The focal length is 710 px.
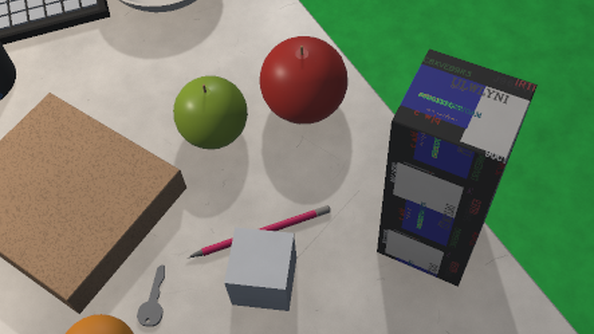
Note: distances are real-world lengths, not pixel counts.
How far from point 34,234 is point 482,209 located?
14.68 inches

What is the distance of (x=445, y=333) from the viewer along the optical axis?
0.58 meters

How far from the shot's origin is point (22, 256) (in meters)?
0.60

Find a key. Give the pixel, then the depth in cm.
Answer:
(153, 305), 60.3 cm

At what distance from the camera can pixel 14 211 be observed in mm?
623

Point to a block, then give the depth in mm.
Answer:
(260, 268), 567 mm

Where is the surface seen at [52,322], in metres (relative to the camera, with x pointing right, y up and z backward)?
(-0.206, -0.132, -0.604)

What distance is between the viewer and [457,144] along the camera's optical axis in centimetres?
44.0

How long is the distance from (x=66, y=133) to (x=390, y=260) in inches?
12.59

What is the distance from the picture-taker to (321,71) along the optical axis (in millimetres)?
639

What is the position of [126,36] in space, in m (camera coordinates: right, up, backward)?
(-0.184, 0.140, -0.767)

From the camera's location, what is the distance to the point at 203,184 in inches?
26.26

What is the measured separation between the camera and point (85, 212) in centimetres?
61.8

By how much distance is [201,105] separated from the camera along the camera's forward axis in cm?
63.7
